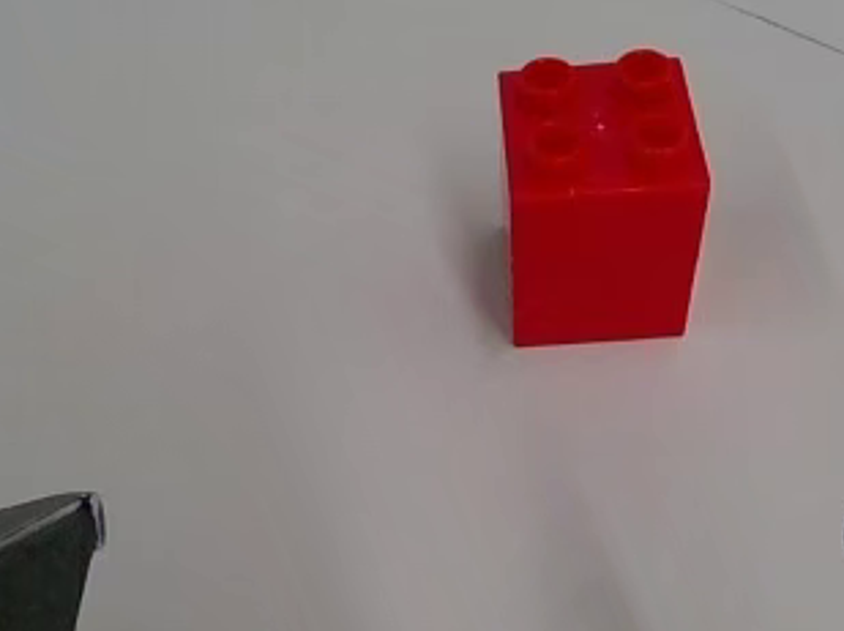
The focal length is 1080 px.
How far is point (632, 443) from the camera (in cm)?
17.7
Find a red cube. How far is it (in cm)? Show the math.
Position in the image: (605, 159)
Edge pixels: (600, 63), (616, 336)
Apparent span = √((616 - 600)² + (336 - 63)²) = 273 px
True span ≈ 4.5 cm
Distance = focal length × true span / apparent span = 1080 × 4.5 / 273 = 17.8 cm
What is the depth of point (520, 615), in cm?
16.0
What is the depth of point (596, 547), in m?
0.17
